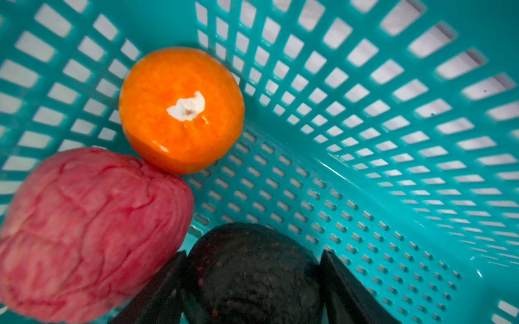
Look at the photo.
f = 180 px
Exercise: find the lateral displacement from the fingertips to the pink fruit at (89, 233).
Answer: 5.9 centimeters left
left or right of the gripper, the orange ball at (181, 109)?
Answer: Left
Measure the gap from the fingertips to the teal basket at (365, 112).
Answer: 8.8 centimeters
How far forward, along the gripper's axis, is the orange ball at (181, 109) from the tips of the jaws?
Answer: 2.5 centimeters
